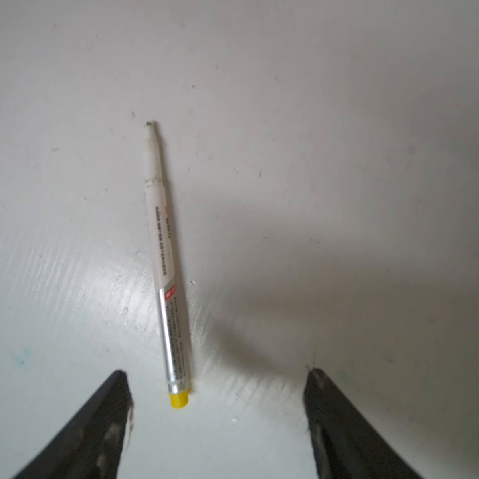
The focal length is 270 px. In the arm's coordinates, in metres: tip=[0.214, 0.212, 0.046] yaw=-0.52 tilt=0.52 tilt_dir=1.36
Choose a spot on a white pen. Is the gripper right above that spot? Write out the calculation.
White pen: pixel (177, 375)
Going straight down, the gripper lands at: (226, 347)
Error right in the picture ≈ -0.025 m
Error up in the picture ≈ -0.014 m
Picture right, in the arm's axes = (cos(yaw), sin(yaw)) = (cos(-0.52), sin(-0.52)) = (0.868, -0.497)
Picture up, in the arm's axes = (-sin(yaw), cos(yaw)) = (0.497, 0.868)
Move = error right * picture right + error up * picture up = -0.025 * (0.868, -0.497) + (-0.014) * (0.497, 0.868) = (-0.029, 0.000) m
New position = tip + move = (0.214, 0.212) + (-0.029, 0.000) = (0.185, 0.212) m
Distance to move = sqrt((-0.029)^2 + 0.000^2) = 0.029 m
Lined up (within 0.02 m)? 0.029 >= 0.02, so no
